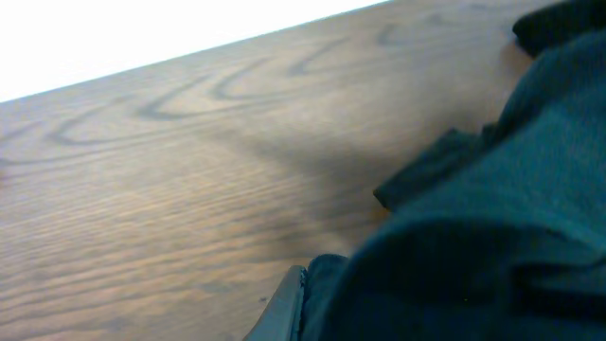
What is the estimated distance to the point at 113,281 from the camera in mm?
275

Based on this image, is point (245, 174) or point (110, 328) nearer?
point (110, 328)

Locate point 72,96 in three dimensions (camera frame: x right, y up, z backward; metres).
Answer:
(-0.316, 0.102, -0.412)

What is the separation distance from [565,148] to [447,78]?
0.248 metres

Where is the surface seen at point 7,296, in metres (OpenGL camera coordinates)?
(-0.267, -0.112, -0.273)

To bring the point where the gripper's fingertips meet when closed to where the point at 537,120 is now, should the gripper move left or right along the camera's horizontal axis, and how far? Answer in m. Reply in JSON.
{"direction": "right", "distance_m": 0.135}

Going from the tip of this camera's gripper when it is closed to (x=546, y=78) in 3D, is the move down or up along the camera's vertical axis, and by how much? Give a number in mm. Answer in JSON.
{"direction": "up", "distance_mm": 90}

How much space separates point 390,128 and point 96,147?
345 mm

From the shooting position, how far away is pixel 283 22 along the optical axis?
0.460 metres

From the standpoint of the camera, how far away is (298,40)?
1.466 feet

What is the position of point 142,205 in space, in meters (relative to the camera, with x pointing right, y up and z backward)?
(-0.168, -0.035, -0.315)

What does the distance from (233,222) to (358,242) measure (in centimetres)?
12.1

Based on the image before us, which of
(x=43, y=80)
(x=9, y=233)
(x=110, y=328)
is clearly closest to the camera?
(x=110, y=328)

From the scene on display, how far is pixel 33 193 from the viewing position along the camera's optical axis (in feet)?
1.085

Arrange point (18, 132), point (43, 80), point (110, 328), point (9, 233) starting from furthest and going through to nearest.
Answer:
point (43, 80)
point (18, 132)
point (9, 233)
point (110, 328)

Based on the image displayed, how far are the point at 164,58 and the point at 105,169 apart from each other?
19.1cm

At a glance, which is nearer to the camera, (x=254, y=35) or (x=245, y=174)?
(x=245, y=174)

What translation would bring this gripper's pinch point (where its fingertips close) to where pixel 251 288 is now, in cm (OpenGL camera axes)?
(-4.6, -6.7, -16.9)

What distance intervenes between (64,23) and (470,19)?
54.3 centimetres

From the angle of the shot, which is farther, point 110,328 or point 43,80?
point 43,80

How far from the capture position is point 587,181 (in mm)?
159

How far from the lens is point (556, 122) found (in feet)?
0.563

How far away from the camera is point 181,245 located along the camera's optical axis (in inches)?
11.37

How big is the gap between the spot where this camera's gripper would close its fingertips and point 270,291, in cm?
18.3

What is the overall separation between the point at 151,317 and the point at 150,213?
3.94 inches

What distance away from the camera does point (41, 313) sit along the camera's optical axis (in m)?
0.264

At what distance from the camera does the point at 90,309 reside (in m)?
0.263
